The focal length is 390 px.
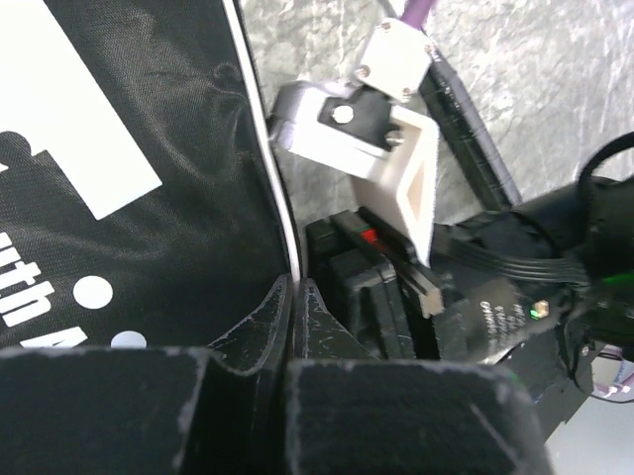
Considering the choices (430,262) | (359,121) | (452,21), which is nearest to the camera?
(359,121)

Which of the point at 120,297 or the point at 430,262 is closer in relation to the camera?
the point at 430,262

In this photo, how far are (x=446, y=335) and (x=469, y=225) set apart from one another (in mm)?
54

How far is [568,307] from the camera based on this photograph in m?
0.16

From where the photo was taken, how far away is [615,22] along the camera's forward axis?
42.0cm

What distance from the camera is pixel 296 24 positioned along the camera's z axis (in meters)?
0.22

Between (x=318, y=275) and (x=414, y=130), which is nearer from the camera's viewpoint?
(x=414, y=130)

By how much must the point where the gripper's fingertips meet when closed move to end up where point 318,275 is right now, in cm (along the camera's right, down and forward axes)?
(0.7, -0.3, 1.4)

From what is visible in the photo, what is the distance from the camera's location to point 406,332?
0.13 m

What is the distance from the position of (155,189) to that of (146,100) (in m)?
0.04

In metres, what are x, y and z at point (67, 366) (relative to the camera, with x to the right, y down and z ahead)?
(-0.021, 0.011, 0.033)

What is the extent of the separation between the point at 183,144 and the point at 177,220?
0.121 feet

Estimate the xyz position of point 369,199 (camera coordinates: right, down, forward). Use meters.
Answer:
(0.021, -0.016, 0.150)

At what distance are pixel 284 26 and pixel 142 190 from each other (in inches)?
4.67

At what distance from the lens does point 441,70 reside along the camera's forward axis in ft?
0.83

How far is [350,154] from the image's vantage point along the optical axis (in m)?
0.12

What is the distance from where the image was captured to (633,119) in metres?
0.46

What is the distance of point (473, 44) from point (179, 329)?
0.957 feet

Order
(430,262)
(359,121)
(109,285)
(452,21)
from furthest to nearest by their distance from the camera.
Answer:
(452,21)
(109,285)
(430,262)
(359,121)

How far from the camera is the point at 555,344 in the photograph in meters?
0.38

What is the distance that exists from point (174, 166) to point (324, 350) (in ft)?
0.46

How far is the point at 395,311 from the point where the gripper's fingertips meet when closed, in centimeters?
4.0

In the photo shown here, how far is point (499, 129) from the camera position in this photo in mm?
320

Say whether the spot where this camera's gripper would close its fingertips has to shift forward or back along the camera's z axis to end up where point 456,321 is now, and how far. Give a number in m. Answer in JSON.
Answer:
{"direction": "back", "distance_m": 0.020}

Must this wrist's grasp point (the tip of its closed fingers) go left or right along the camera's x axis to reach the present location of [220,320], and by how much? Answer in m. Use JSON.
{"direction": "left", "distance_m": 0.044}

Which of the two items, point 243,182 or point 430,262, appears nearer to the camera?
point 430,262

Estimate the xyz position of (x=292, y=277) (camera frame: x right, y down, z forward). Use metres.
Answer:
(-0.008, 0.014, 0.141)
